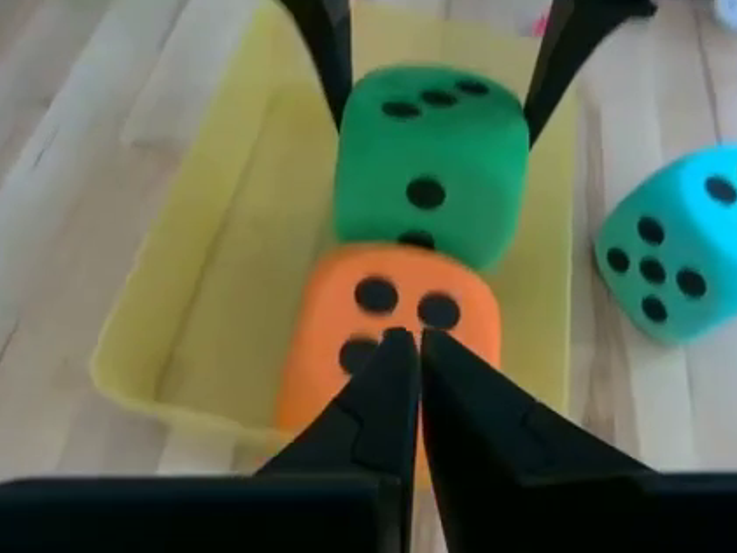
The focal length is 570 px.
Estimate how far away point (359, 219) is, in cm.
24.2
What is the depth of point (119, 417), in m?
0.268
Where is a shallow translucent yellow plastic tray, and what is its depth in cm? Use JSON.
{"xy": [193, 345], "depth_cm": 28.9}
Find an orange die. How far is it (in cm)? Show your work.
Location: (384, 286)
Edge pixels: (291, 348), (486, 285)
Apparent size = √((486 − 291)² + (348 − 285)²) = 205 px
True size ≈ 8.3 cm
Depth = focal length × true size ÷ apparent size = 570 × 8.3 ÷ 205 = 23.1 cm
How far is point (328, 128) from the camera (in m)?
0.370
